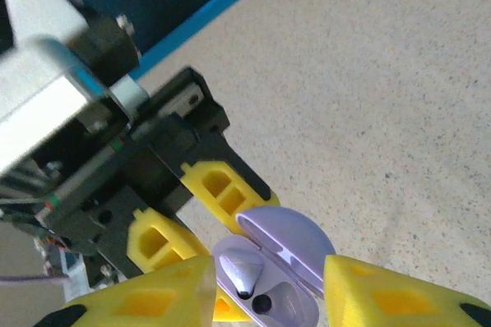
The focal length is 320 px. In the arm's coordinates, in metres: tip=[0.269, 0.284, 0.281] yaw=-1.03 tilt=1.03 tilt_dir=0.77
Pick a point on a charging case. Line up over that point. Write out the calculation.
Charging case: at (293, 246)
Going straight down, the gripper lands at: (299, 285)
Error right in the picture ≈ 0.003 m
Error up in the picture ≈ 0.010 m
Picture right, in the arm's axes = (cos(yaw), sin(yaw)) = (cos(-1.03), sin(-1.03)) = (0.515, -0.857)
Picture up, in the arm's axes = (-sin(yaw), cos(yaw)) = (0.857, 0.515)
Move = error right · picture right + error up · picture up = 0.003 · (0.515, -0.857) + 0.010 · (0.857, 0.515) = (0.010, 0.003) m
New position = tip + move = (0.269, 0.284) + (0.010, 0.003) = (0.279, 0.287) m
Length of the move = √(0.010² + 0.003²) = 0.010 m
Already lined up (within 0.02 m)? 0.010 < 0.02, so yes
